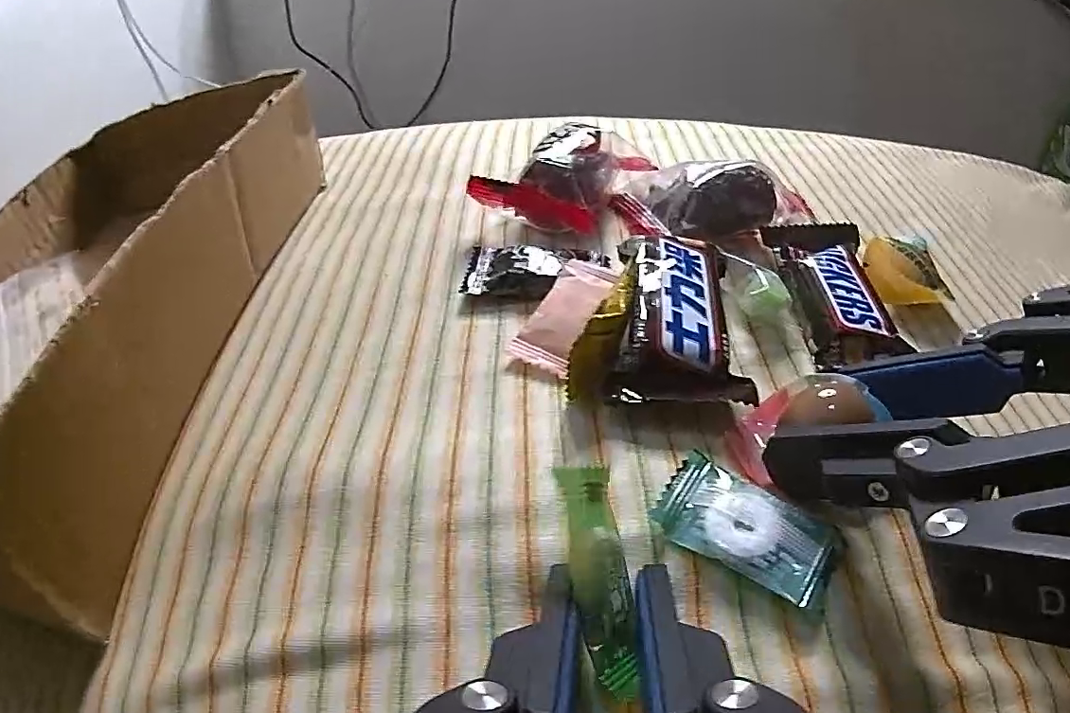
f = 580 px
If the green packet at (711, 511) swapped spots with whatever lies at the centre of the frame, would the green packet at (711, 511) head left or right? Left
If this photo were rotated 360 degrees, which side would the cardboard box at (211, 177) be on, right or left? Left
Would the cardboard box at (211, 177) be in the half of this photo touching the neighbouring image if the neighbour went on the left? Yes
